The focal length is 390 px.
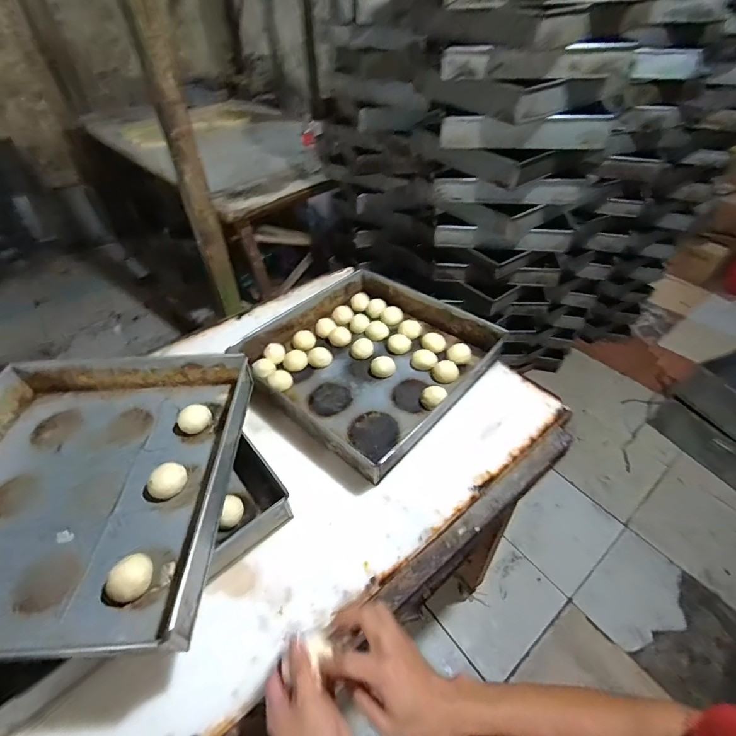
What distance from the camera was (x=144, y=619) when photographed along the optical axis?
0.436 m

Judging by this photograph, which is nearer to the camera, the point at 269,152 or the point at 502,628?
the point at 502,628

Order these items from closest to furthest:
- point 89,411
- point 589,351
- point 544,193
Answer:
point 89,411 → point 544,193 → point 589,351

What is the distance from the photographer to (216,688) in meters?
0.453

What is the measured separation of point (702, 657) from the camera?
1164 mm

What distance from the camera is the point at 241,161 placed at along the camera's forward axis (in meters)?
2.430

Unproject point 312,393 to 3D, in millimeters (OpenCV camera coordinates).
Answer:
(-111, 51, 769)

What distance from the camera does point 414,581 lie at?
53.9 cm

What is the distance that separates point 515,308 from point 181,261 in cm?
223.5

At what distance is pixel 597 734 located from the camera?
34.9 cm

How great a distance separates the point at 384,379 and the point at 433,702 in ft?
1.677

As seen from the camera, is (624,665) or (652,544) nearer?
(624,665)

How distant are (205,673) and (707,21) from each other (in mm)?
2000

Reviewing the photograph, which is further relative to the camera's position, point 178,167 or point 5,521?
point 178,167

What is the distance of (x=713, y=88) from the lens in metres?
1.267

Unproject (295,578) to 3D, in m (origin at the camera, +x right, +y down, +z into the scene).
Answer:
(-0.101, 0.294, 0.537)

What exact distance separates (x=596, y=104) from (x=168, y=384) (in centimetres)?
114.8

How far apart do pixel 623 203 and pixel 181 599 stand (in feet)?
5.314

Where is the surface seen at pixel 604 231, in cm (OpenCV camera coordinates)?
(88.3, -50.9, 143.8)

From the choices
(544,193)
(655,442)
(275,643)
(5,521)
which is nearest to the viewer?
(275,643)

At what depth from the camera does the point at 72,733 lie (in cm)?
42.3

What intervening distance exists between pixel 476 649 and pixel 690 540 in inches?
34.86

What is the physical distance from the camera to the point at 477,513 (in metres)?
0.597
